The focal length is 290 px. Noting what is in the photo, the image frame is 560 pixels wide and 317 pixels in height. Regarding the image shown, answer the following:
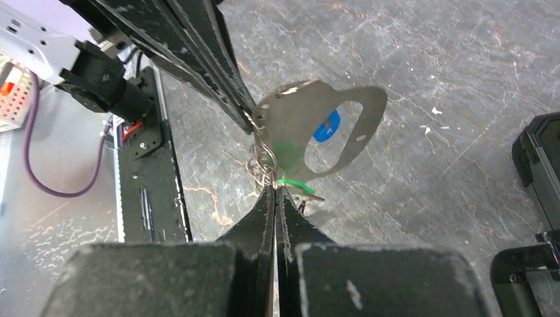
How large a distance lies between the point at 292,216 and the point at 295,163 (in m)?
0.07

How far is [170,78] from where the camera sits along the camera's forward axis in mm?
539

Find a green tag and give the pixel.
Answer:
(294, 183)

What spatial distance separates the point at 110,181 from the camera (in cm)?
50.5

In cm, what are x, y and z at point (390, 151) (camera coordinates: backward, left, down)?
(-32.7, -12.8, -0.9)

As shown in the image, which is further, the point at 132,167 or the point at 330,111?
the point at 132,167

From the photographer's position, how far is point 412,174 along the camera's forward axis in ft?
1.02

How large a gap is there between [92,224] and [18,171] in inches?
12.97

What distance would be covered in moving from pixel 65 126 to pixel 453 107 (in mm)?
739

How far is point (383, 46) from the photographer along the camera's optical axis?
377 millimetres

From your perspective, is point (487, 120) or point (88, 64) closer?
point (487, 120)

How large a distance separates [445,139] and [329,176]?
0.435ft

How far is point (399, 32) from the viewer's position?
14.75 inches

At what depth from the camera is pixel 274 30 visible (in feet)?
1.54

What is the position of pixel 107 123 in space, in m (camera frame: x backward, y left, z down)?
(-0.564, 0.339, -0.071)

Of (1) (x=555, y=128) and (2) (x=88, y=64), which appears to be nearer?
(1) (x=555, y=128)

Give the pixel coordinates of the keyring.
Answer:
(317, 92)

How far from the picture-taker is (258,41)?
18.72 inches

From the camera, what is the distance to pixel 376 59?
1.230 ft
